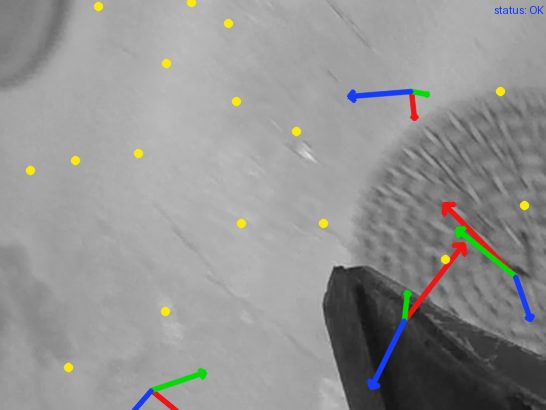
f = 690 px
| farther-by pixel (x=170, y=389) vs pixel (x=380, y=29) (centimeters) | 5.9 |
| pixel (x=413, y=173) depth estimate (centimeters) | 21.0 |
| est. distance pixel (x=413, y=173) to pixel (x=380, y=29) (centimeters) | 4.4 |
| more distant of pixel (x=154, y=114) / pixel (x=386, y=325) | pixel (x=154, y=114) |
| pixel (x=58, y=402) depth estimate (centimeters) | 30.0 |
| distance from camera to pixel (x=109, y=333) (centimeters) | 27.9 |
